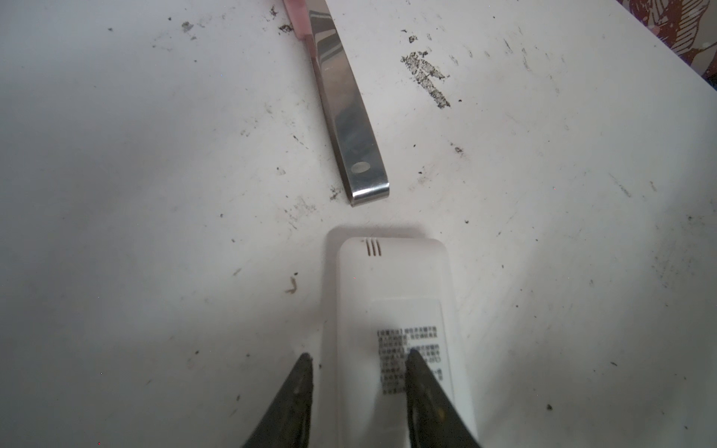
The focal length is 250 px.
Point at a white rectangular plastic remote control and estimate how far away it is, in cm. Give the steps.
Location: (391, 295)
Edge pixels: (336, 343), (456, 341)
Size in pixels = sqrt((456 - 336)**2 + (343 - 341)**2) = 120 px
Actual size ~ 5.0 cm
Distance = focal length * actual size / size in pixels = 250 * 5.0 / 120 = 10.4 cm
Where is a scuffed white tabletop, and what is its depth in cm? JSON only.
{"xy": [155, 195], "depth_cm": 11.3}
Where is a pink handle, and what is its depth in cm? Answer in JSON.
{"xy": [350, 127], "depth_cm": 12.7}
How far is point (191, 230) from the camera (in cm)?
11.1
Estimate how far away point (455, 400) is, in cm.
9.8
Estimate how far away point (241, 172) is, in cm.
12.4
